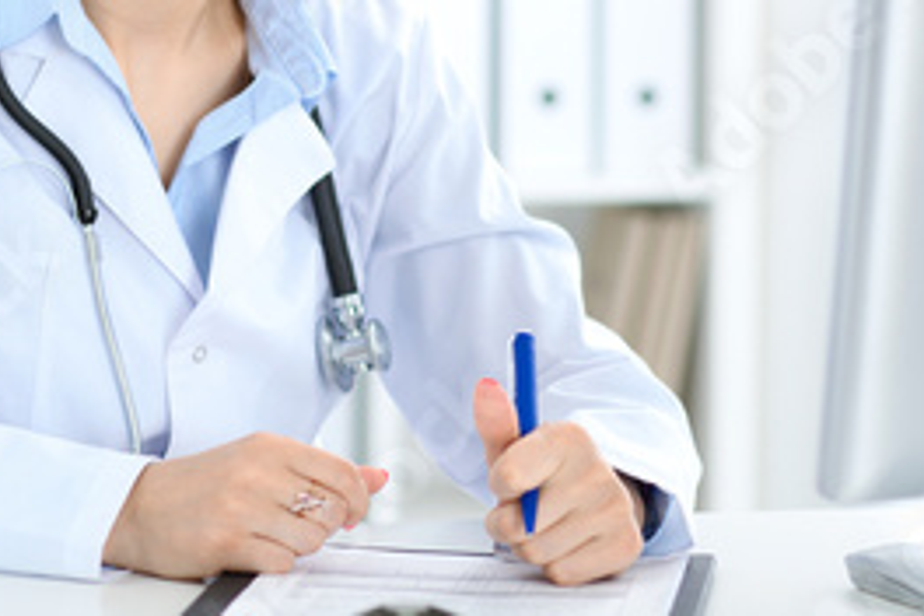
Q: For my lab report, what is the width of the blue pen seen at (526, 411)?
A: around 0.01 metres
